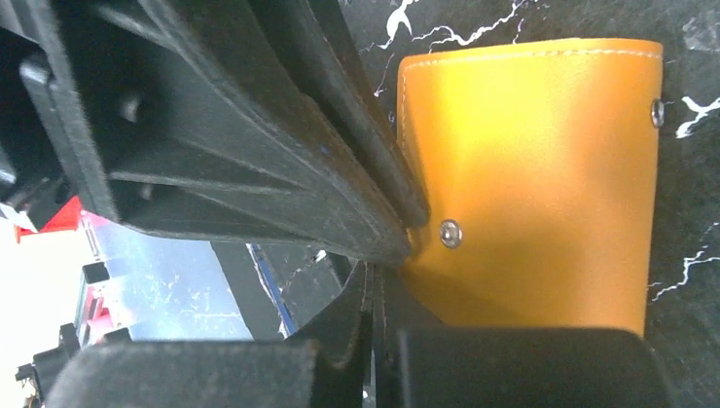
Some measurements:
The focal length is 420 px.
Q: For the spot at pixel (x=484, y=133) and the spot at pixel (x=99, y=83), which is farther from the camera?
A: spot at pixel (x=484, y=133)
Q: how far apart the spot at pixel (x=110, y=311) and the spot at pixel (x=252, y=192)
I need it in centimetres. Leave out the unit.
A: 70.5
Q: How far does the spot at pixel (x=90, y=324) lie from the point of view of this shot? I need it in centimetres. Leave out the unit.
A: 72.4
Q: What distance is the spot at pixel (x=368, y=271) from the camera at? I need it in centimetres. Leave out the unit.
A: 12.7
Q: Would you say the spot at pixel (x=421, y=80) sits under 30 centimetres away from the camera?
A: yep
